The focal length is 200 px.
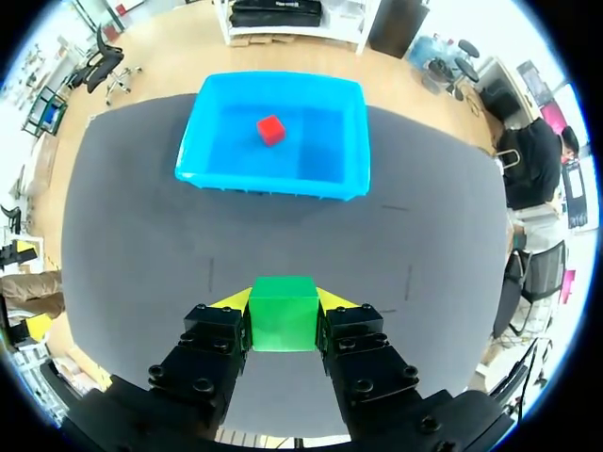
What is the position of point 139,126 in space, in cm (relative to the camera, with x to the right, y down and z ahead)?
(-30.8, -19.0, 28.8)

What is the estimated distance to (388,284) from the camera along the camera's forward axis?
26.6cm

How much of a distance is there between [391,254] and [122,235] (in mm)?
454

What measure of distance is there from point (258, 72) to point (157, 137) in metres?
0.218

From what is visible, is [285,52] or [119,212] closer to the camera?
[119,212]

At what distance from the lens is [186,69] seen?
1128 millimetres

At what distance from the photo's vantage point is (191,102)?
29.6 centimetres

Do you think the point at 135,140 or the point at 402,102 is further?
the point at 402,102

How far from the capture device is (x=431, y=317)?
25.9 cm

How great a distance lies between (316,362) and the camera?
0.819 ft

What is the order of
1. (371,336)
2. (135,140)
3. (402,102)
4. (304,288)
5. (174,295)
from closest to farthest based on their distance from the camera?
1. (371,336)
2. (304,288)
3. (174,295)
4. (135,140)
5. (402,102)

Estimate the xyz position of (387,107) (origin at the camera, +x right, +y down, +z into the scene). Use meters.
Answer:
(0.674, -0.777, 1.111)

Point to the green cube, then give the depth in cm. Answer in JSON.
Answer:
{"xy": [284, 315], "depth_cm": 9.2}

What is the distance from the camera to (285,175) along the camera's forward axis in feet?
0.910

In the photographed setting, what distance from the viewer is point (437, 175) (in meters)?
0.288

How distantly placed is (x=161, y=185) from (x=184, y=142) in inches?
4.42

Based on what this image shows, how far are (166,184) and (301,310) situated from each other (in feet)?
0.966

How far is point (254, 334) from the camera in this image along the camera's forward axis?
90 mm
